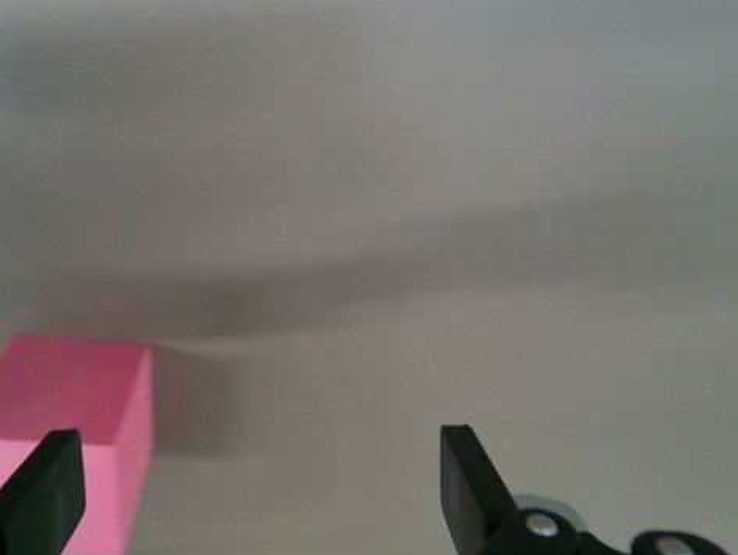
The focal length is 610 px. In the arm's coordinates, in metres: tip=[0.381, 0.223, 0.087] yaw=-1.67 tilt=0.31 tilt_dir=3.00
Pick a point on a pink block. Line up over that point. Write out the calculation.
Pink block: pixel (51, 382)
Spot straight below the gripper: (276, 268)
Offset right in the image: about -0.089 m
Offset up in the image: about -0.037 m
Image right, in the arm's axes = (cos(yaw), sin(yaw)) = (cos(-1.67), sin(-1.67)) = (-0.099, -0.995)
Image up, in the arm's axes = (-sin(yaw), cos(yaw)) = (0.995, -0.099)
Move = offset right * image right + offset up * image up = -0.089 * (-0.099, -0.995) + (-0.037) * (0.995, -0.099) = (-0.028, 0.092) m
New position = tip + move = (0.381, 0.223) + (-0.028, 0.092) = (0.353, 0.315) m
Length of the move = sqrt((-0.028)^2 + 0.092^2) = 0.096 m
Already lined up (within 0.02 m)? 0.096 >= 0.02, so no
